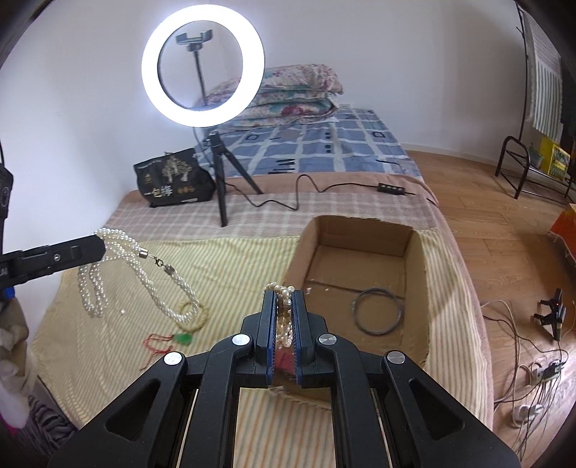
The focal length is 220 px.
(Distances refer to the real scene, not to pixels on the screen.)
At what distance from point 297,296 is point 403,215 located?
0.39 meters

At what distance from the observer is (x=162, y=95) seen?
0.33 meters

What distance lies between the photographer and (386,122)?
1317mm

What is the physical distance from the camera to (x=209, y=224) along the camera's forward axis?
485 mm

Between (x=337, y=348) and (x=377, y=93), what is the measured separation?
1653mm

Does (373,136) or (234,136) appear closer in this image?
(373,136)

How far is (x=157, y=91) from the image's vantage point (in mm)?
322

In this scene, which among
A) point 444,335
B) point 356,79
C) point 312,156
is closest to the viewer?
point 444,335

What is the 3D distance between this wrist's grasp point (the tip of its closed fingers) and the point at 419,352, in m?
0.18

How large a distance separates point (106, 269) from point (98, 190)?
33.1 centimetres

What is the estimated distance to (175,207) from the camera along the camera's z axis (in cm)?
56.4

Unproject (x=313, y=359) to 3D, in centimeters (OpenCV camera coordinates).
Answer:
(1.1, 4.3, 7.2)

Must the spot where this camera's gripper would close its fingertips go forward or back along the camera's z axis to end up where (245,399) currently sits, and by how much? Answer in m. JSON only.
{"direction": "forward", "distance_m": 0.088}

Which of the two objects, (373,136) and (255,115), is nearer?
(373,136)

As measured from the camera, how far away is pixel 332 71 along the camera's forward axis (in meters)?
0.95

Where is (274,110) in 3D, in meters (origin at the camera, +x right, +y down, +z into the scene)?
(-0.044, -0.662, 1.004)

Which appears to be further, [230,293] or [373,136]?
[373,136]

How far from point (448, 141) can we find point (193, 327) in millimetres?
1932

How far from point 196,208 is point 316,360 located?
538 millimetres

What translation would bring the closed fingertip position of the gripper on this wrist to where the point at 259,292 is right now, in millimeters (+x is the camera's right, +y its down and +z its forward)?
(-38, 44, 200)

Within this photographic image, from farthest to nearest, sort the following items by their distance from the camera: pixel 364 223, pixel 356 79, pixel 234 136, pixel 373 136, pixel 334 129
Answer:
pixel 356 79 > pixel 234 136 > pixel 334 129 > pixel 373 136 > pixel 364 223

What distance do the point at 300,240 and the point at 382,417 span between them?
0.26 m

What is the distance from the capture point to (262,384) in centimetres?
6.5

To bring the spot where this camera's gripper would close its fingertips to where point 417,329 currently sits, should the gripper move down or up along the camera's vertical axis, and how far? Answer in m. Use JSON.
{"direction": "down", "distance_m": 0.068}

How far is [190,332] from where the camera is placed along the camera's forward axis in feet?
0.96

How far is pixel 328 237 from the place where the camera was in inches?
14.30

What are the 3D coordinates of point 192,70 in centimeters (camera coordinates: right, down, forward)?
(-51.6, -96.0, 90.8)
